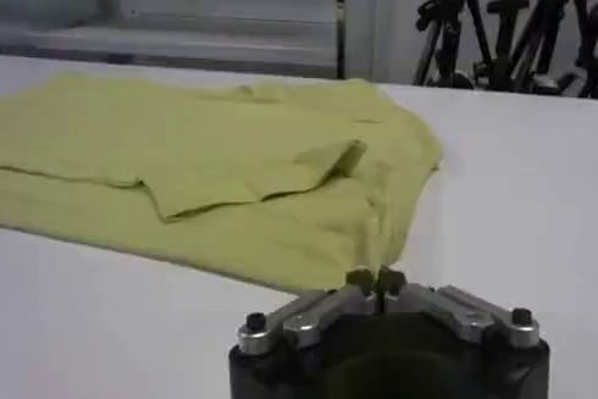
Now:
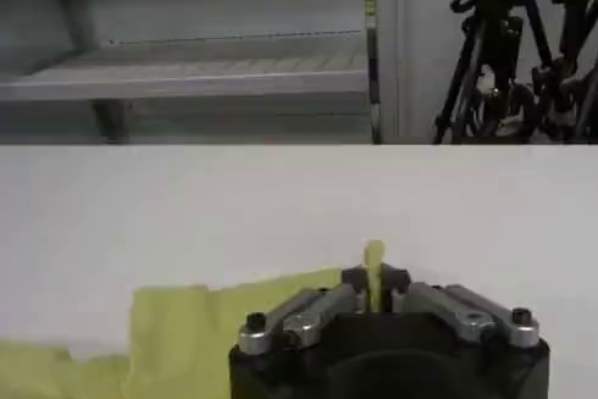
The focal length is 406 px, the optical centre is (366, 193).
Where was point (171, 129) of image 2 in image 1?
hidden
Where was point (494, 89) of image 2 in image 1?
[438, 76]
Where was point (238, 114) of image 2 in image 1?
hidden
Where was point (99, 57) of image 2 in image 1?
[123, 23]
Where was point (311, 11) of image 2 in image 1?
[305, 3]
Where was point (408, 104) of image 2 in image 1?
hidden
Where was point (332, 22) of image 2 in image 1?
[321, 14]
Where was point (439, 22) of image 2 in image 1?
[413, 24]
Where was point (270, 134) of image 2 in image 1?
hidden
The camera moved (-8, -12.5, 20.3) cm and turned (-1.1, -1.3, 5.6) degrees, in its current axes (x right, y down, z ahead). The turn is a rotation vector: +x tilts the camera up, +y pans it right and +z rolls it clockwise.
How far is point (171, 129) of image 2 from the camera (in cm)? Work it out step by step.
In image 1: hidden, so can't triangulate
Depth ≈ 133.4 cm
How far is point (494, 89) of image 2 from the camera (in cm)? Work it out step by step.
In image 1: (438, 76)
Lens distortion: small
Without the rotation = (438, 76) rotated by (1.1, 1.3, -5.6) degrees = (436, 60)
Disparity in x = 436 - 494 = -58 px
Pixels from centre = 436 - 366 = 70 px
Depth = (focal length * move right - pixels from centre * move ahead) / disparity = (406 * (-8) - 70 * 20.3) / (-58) = (-3248 - 1421) / (-58) = -4669 / (-58) = 80.5 cm
